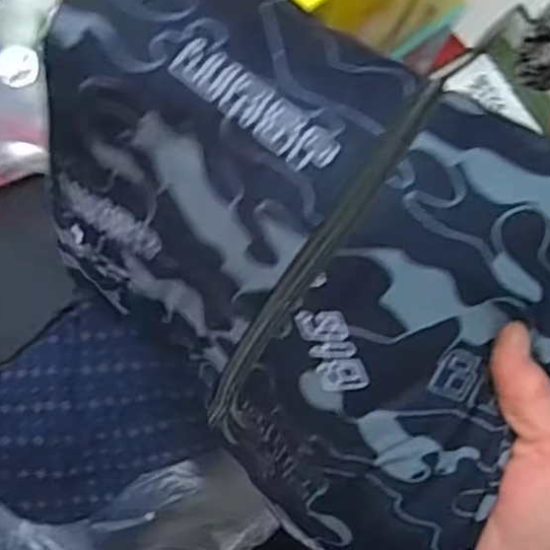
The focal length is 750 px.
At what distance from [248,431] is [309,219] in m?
0.123

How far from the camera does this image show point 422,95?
0.283 metres

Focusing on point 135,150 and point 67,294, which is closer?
point 135,150

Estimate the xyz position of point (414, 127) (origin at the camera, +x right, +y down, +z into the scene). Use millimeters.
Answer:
(50, -52, 275)

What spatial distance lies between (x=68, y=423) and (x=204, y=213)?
0.195 m

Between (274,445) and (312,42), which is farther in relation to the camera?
(274,445)

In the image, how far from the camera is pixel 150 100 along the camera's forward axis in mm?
285

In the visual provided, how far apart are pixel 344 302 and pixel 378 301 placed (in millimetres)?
13

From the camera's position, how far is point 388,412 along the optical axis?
298 millimetres

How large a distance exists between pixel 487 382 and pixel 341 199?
0.347ft

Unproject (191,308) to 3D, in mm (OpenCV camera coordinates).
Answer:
(-36, 15, 331)

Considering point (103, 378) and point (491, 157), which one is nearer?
point (491, 157)

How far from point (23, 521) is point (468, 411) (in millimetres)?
267

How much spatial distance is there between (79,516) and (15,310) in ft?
0.426

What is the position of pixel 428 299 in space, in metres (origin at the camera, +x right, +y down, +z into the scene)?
(0.058, 0.009, 0.284)

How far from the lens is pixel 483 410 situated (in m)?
0.312

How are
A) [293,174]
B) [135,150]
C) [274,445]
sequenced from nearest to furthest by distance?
[293,174] → [135,150] → [274,445]

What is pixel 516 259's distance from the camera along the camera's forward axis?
0.288 m

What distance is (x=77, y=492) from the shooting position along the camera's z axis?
0.429 metres

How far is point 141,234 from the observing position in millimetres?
324

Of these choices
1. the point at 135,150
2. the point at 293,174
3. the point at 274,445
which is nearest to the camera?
the point at 293,174

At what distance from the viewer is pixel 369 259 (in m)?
0.277

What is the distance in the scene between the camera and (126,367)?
1.419 feet
